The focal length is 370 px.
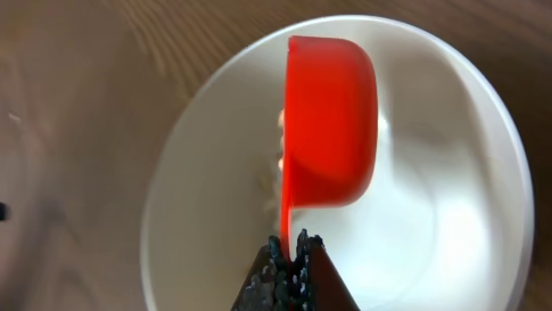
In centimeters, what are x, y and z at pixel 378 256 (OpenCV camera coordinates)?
(5.2, 5.1, 18.8)

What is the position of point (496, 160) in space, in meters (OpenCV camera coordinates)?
(0.071, 0.001, 0.117)

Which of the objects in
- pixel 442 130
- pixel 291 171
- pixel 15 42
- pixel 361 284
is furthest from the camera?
pixel 15 42

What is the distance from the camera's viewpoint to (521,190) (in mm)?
106

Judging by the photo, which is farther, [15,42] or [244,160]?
[15,42]

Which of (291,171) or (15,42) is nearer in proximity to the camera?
(291,171)

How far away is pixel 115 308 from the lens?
328 millimetres

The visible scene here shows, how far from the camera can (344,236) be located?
202 millimetres

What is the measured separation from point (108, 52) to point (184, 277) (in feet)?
1.327

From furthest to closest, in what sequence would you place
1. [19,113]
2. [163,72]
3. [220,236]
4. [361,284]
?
[19,113] → [163,72] → [220,236] → [361,284]

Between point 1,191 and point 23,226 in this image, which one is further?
point 1,191

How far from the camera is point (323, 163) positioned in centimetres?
9.5

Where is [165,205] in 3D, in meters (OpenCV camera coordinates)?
(-0.058, 0.026, 0.197)

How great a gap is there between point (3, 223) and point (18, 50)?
0.362 metres

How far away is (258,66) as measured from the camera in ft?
0.635

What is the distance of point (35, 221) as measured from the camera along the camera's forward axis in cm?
44.6

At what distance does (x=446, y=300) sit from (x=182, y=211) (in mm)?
135

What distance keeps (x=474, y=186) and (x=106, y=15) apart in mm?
549

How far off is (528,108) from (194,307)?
8.25 inches

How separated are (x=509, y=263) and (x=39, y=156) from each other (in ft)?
1.799

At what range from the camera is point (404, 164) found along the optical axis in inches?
7.46

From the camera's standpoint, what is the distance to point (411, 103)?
0.547ft

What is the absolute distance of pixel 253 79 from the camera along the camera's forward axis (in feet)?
0.650
